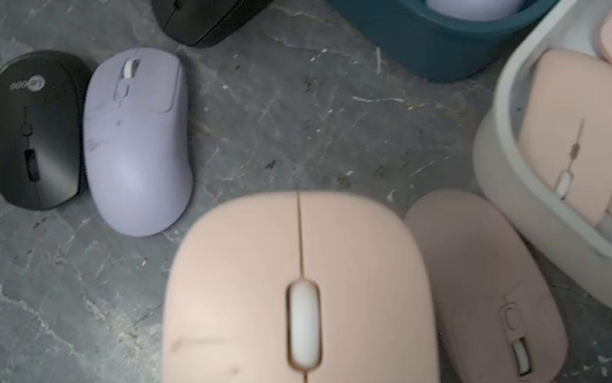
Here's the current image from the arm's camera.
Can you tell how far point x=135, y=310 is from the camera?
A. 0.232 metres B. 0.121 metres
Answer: A
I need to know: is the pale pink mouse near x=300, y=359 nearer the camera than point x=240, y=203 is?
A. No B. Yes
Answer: B
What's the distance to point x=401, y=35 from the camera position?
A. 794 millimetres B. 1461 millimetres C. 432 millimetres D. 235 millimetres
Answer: D
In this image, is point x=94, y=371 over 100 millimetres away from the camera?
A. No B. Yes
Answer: B
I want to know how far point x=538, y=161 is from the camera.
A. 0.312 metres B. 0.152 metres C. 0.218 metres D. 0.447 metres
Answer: C
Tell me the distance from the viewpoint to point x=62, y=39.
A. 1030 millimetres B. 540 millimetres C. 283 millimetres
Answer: C
